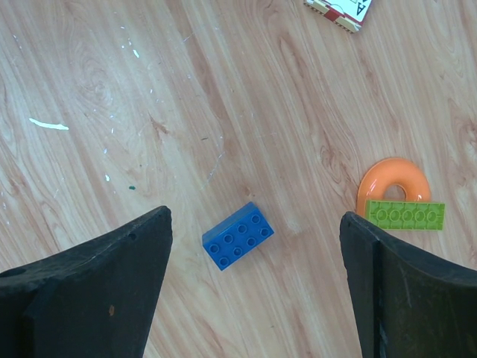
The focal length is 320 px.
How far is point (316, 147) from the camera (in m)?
0.360
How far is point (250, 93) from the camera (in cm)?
34.0
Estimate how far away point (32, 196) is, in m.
0.303
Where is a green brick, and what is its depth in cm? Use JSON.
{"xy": [395, 215], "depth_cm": 35.5}
